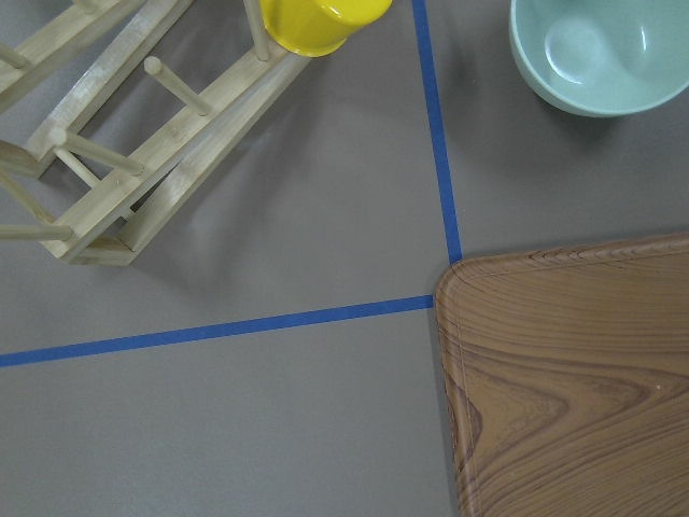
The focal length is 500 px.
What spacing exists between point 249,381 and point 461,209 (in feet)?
0.702

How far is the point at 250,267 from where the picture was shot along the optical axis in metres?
0.397

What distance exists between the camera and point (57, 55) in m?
0.331

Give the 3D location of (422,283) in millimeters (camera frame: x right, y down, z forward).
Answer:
(60, 17, 389)

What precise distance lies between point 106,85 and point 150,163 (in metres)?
0.121

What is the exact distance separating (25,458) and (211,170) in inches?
10.97

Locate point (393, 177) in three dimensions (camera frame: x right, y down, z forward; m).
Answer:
(0.038, -0.066, 0.391)

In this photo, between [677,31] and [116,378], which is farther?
[116,378]

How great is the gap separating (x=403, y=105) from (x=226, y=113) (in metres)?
0.137

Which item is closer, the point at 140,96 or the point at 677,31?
the point at 677,31

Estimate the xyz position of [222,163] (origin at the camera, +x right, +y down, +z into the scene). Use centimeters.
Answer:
(-9.8, -7.8, 39.9)

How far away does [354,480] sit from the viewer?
390 millimetres

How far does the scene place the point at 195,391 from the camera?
39.8cm

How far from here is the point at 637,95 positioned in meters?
0.351

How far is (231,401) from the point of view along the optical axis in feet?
1.299

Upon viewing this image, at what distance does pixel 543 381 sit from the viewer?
37.2 cm

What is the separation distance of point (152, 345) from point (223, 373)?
0.062 m

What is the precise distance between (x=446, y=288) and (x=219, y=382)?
0.632 ft

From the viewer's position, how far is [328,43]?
0.337 meters

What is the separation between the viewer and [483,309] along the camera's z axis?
1.230ft
